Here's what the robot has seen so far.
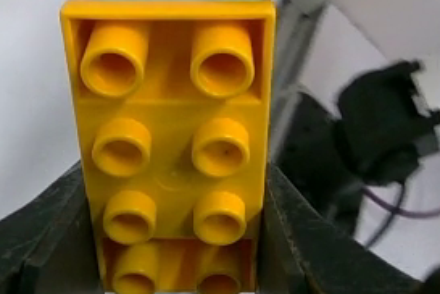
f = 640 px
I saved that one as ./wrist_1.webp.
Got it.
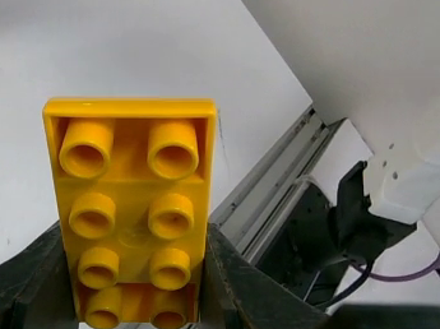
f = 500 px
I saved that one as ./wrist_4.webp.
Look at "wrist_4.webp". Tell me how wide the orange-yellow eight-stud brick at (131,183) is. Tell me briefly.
The physical width of the orange-yellow eight-stud brick at (131,183) comes out to 1.3 in.
